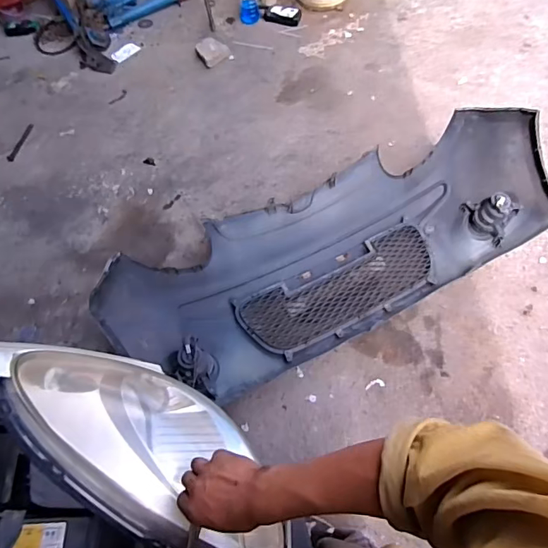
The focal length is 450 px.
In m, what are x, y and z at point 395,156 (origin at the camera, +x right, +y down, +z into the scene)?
(0.597, -0.580, 2.195)

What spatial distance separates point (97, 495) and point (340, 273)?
1.356 meters

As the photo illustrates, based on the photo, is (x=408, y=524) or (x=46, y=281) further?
(x=46, y=281)

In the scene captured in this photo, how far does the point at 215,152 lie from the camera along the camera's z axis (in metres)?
2.335

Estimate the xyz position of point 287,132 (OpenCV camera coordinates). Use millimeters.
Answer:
(69, -745, 2353)

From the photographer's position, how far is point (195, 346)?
1368 mm

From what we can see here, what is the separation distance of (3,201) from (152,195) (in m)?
0.818

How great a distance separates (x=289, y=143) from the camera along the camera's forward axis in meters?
2.313

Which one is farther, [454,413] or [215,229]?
[215,229]

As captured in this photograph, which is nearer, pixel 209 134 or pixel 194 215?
pixel 194 215

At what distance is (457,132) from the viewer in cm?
182.2

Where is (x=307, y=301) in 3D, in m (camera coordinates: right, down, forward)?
(0.130, 0.108, 1.740)

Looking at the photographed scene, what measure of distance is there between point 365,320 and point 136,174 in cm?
135.8

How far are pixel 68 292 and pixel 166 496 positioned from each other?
152.6 cm

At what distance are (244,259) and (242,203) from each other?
47.9 centimetres

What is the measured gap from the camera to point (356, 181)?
1.868 m

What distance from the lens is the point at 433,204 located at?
1.887 meters

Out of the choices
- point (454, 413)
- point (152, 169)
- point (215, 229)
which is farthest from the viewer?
point (152, 169)

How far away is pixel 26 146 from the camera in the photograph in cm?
254.9

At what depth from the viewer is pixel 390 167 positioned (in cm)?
214.8

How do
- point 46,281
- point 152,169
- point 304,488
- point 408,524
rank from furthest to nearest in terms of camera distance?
1. point 152,169
2. point 46,281
3. point 304,488
4. point 408,524

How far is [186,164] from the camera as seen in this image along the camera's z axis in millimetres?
2301

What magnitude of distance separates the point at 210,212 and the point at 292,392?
939 millimetres
